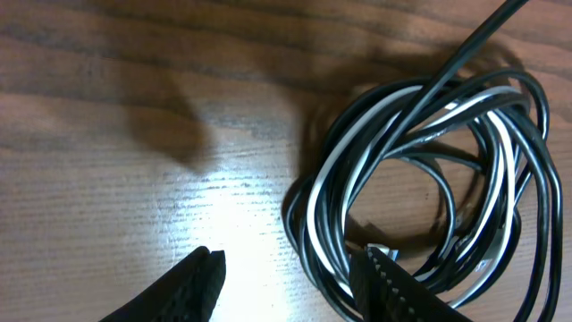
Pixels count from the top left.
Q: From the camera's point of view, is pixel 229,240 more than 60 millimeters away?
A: Yes.
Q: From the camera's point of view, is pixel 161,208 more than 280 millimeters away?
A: No.
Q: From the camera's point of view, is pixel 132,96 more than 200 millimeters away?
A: No.
